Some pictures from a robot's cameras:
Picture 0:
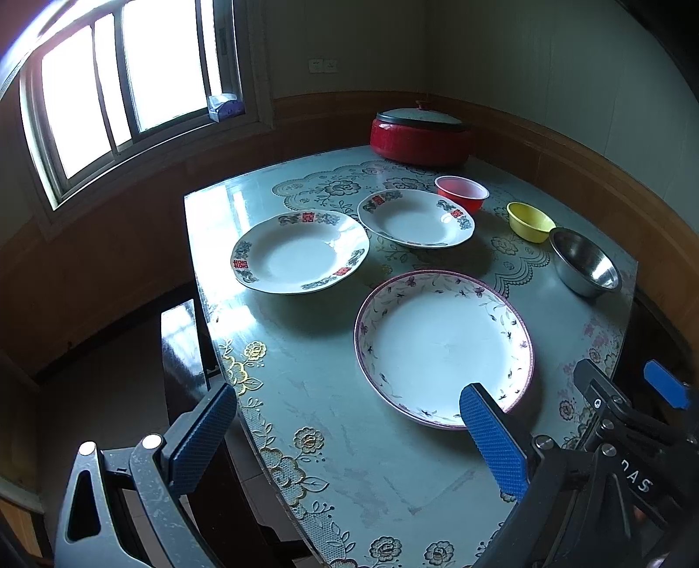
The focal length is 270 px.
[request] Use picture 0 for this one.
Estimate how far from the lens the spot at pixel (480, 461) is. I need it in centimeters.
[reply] 20 cm
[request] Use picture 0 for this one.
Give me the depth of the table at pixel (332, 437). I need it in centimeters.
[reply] 23 cm
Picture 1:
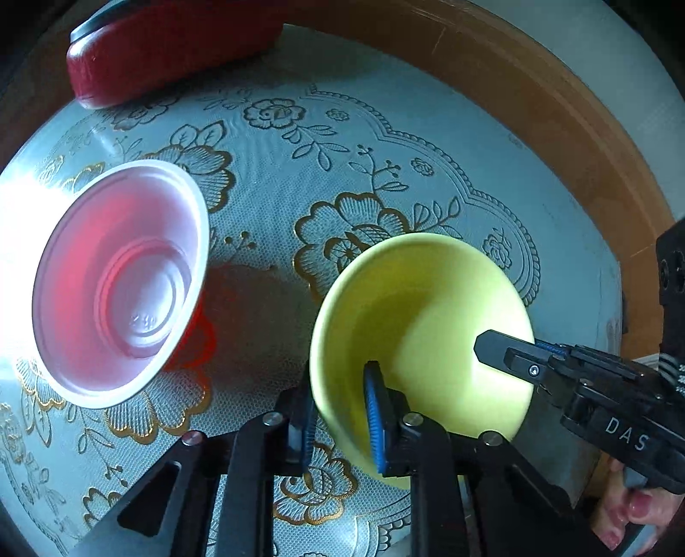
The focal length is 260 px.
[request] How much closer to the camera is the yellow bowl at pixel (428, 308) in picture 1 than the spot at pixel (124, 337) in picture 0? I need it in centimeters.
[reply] 112 cm
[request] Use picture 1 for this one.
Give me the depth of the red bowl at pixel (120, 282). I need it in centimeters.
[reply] 12 cm
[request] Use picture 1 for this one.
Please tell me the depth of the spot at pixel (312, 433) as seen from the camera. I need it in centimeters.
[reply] 8 cm
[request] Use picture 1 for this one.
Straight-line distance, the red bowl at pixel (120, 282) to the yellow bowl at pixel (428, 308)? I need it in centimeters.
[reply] 19 cm
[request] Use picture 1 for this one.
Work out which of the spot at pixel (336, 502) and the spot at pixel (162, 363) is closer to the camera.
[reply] the spot at pixel (162, 363)
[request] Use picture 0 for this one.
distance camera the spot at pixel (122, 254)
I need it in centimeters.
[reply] 106 cm
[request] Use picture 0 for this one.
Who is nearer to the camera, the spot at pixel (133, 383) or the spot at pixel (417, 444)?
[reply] the spot at pixel (417, 444)
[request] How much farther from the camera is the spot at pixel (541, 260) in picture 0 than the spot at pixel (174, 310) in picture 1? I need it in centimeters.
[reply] 28 cm
